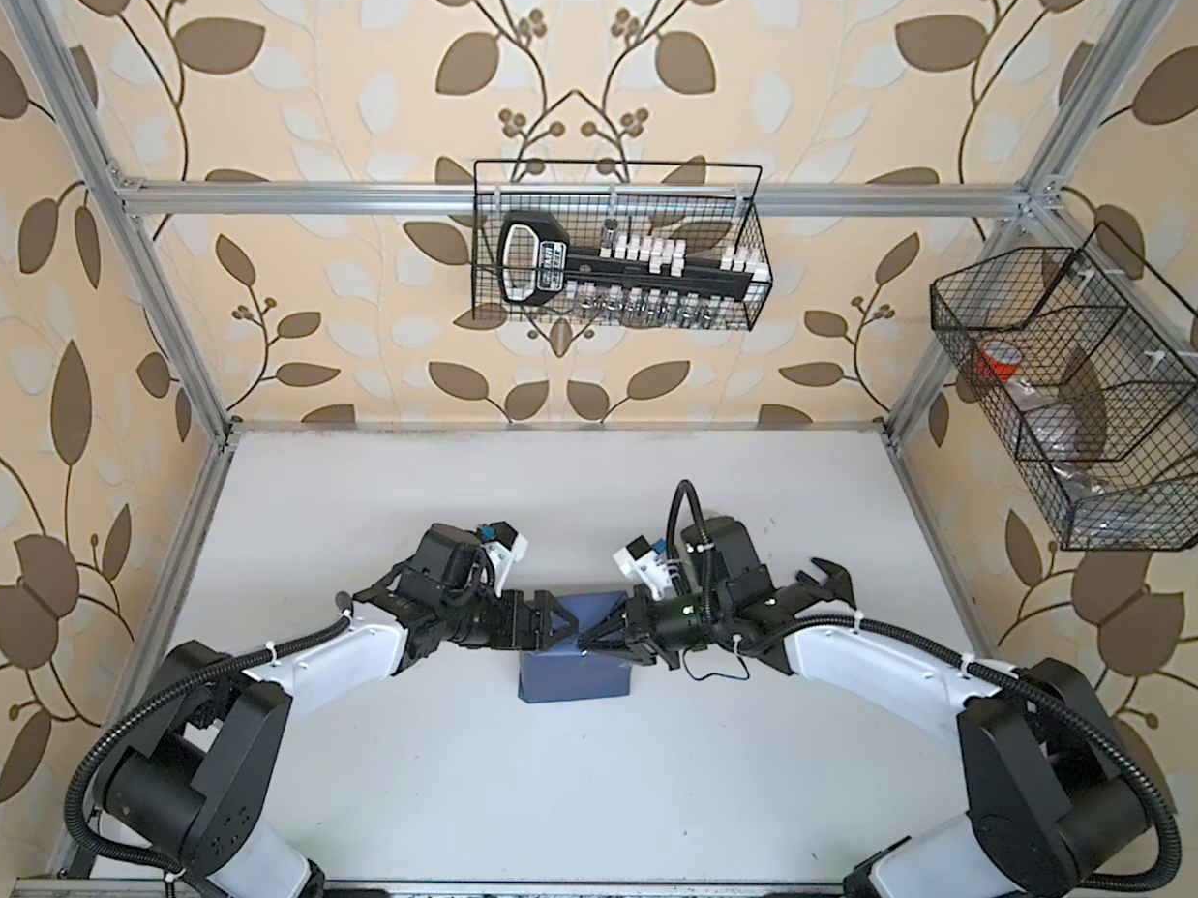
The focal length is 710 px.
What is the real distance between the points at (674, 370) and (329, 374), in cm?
57.4
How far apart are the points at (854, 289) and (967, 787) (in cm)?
79.3
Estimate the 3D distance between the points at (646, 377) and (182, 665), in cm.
89.0
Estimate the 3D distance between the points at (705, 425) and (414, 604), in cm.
74.9
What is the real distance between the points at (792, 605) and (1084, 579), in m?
0.502
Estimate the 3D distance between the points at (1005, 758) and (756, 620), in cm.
23.0
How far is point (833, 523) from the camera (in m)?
1.095
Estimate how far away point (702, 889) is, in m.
0.783
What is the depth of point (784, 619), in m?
0.636
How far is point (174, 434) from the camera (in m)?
1.155
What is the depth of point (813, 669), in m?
0.617
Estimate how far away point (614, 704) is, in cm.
91.6
